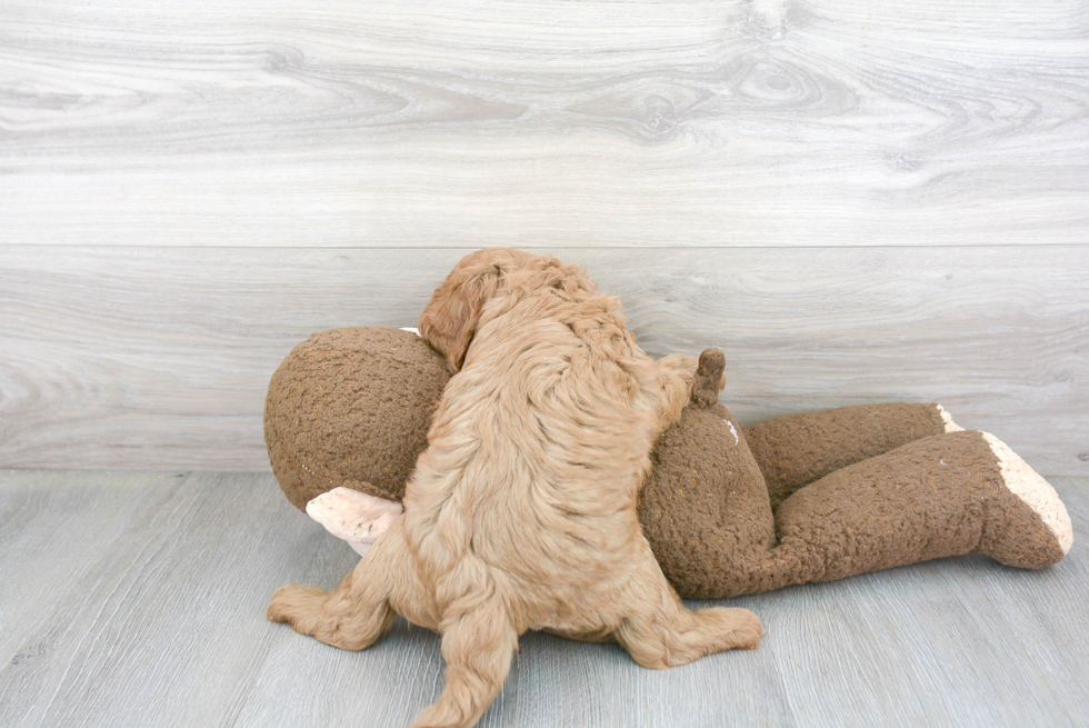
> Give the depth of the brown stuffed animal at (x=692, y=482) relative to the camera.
About 742 millimetres from the camera.
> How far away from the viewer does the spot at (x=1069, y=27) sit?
Estimated at 820 millimetres.
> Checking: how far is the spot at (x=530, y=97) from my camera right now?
Somewhere near 832 millimetres.
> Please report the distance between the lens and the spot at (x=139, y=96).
Around 852 millimetres.
